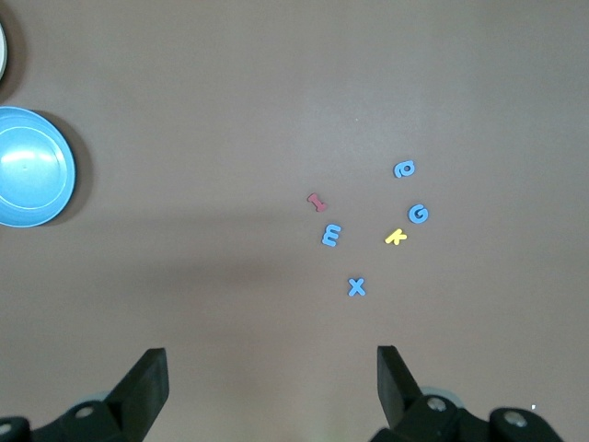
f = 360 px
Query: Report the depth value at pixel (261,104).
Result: 58.6 cm.
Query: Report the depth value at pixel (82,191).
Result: 61.7 cm.
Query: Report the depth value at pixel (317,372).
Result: 66.6 cm.
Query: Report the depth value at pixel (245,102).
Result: 58.6 cm.
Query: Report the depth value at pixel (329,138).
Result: 59.4 cm.
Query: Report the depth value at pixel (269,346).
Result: 66.0 cm.
